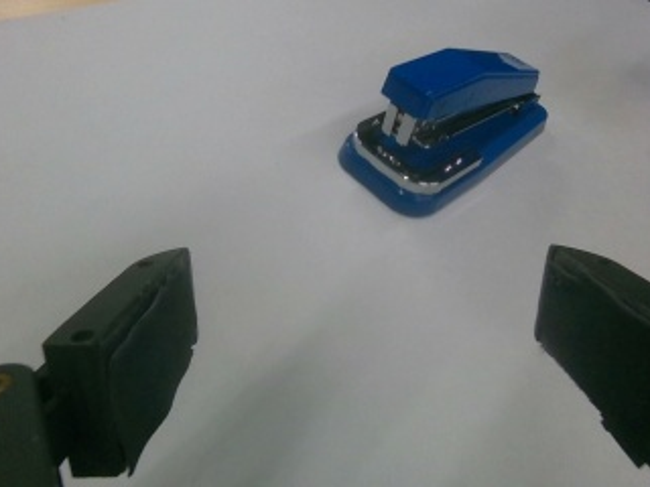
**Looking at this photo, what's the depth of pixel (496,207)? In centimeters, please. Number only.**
21.7

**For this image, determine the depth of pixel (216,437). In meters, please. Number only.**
0.131

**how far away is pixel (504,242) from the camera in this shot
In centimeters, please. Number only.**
20.3

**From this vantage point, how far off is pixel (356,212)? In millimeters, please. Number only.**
199

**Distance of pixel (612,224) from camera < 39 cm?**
Yes

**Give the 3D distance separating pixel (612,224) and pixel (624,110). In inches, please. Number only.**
5.1

